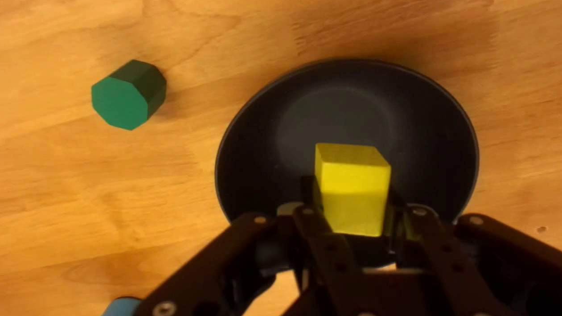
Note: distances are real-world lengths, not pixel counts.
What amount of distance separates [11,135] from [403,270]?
0.338 m

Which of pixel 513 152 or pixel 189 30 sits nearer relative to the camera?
pixel 189 30

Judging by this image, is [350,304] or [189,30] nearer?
[350,304]

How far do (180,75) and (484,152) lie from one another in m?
0.256

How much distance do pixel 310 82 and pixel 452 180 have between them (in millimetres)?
122

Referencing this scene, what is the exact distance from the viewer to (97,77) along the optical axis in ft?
0.838

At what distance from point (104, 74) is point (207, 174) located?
11.5 centimetres

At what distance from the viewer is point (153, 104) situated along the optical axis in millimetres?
234

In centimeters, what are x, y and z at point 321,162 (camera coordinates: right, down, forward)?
(1.8, 0.2, 14.9)

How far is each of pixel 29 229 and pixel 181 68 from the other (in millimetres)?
266

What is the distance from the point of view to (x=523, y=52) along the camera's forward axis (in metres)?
0.230

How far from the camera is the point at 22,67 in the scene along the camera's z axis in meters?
0.254

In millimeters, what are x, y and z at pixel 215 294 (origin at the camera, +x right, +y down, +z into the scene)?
(-17, 36, 86)

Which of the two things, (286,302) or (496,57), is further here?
(286,302)

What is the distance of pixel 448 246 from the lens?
98 mm

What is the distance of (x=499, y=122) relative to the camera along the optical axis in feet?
0.851

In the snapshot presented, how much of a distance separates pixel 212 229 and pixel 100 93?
176 mm

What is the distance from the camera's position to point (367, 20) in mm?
224

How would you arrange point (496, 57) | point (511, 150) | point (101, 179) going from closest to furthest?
point (496, 57) < point (511, 150) < point (101, 179)

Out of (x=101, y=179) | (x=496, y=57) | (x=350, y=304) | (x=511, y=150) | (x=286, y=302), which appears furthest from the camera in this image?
(x=286, y=302)

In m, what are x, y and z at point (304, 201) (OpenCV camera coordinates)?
(0.010, 0.019, 0.143)

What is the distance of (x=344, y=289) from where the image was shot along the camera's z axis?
0.256 ft

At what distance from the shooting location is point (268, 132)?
0.858 feet
